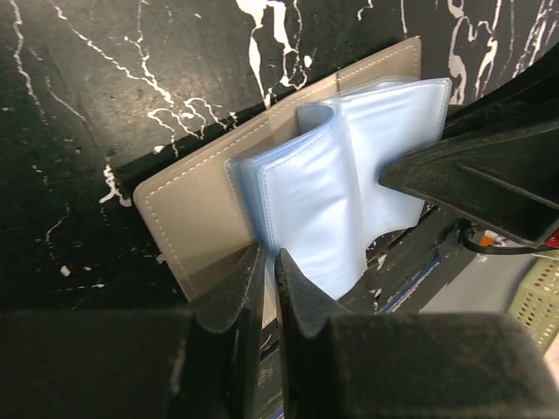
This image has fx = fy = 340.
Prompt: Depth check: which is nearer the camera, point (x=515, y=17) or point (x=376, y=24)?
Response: point (x=376, y=24)

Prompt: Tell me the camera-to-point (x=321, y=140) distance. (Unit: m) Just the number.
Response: 0.142

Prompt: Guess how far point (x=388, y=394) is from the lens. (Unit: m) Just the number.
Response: 0.029

